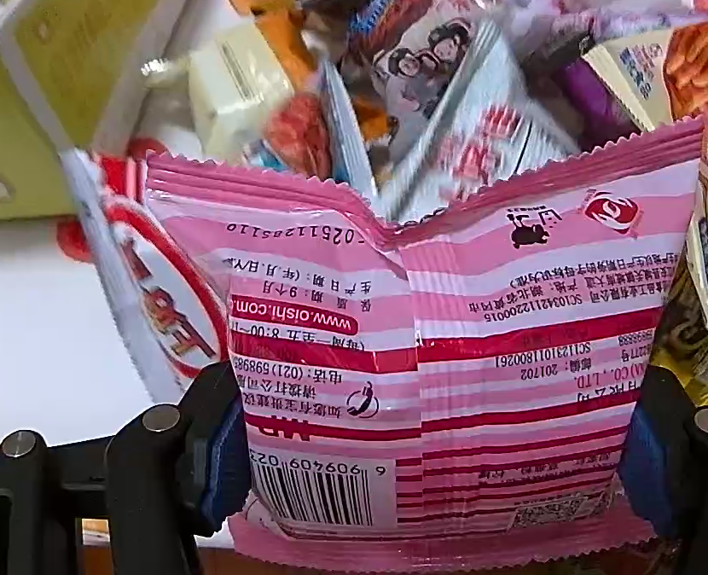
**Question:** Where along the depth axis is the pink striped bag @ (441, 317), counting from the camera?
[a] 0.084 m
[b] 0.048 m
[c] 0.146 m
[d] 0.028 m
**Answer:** a

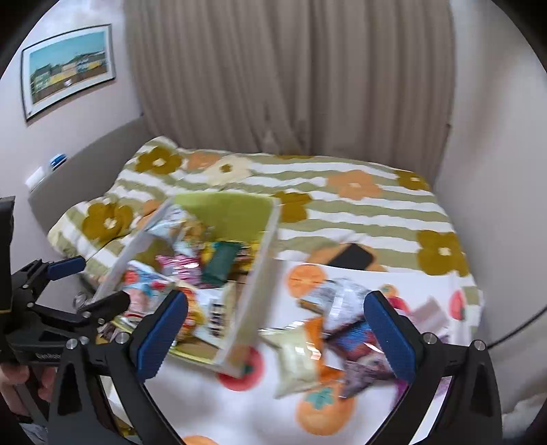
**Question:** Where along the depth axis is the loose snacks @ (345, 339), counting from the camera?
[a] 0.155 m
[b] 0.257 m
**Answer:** b

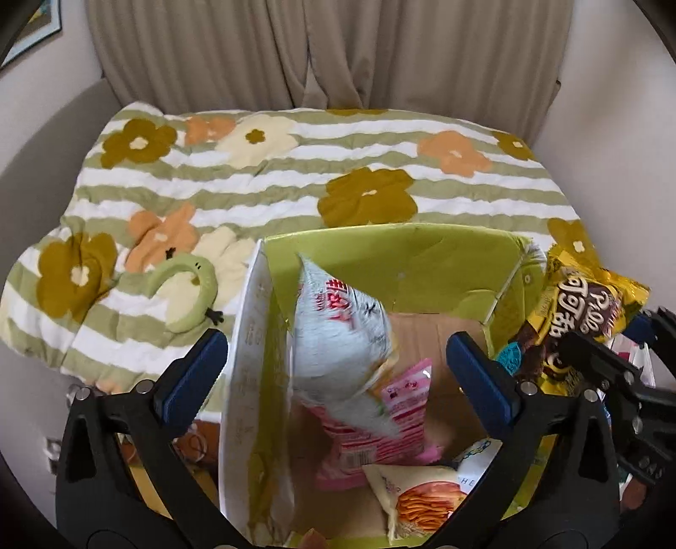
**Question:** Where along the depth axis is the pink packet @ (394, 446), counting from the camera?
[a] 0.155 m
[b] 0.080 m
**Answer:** a

